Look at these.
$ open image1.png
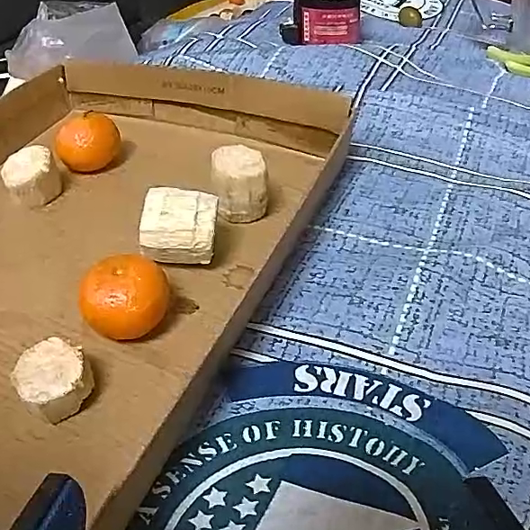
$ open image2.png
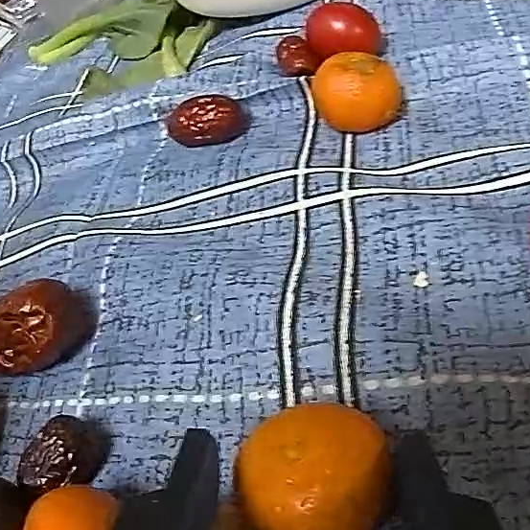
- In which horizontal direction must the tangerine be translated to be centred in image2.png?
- Left
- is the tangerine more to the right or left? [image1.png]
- Left
